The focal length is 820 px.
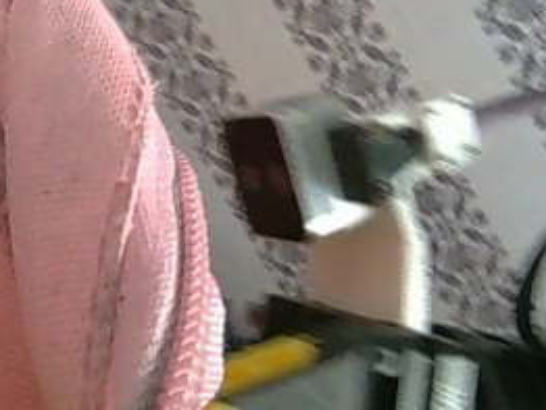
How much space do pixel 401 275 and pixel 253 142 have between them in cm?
5.8

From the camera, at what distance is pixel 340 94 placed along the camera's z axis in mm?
708

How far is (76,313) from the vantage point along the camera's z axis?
75mm

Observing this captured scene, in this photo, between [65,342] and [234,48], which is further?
[234,48]

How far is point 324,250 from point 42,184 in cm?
18.4

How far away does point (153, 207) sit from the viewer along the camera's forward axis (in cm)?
7.6

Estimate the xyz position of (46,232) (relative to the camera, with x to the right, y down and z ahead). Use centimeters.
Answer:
(-2.3, 0.3, 8.1)

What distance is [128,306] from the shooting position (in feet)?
0.236

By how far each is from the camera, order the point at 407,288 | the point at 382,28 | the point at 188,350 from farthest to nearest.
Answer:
the point at 382,28
the point at 407,288
the point at 188,350

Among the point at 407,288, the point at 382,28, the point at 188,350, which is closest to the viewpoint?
the point at 188,350

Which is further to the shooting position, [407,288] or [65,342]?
[407,288]

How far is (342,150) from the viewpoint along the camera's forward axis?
0.244 metres

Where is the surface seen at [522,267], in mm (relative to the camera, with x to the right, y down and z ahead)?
(204, 51, 737)

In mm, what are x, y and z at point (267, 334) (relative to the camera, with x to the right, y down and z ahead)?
(-2, 40, 261)

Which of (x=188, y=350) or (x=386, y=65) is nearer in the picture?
(x=188, y=350)

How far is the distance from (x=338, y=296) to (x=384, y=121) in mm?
55

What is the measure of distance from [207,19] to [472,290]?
328 millimetres

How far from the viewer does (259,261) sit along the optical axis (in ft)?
2.608

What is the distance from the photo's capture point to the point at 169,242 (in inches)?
2.96

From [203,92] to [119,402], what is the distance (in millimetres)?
678

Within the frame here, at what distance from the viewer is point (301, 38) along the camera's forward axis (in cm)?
69.4

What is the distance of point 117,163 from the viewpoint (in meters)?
0.078

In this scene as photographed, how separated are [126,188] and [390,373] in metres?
0.145
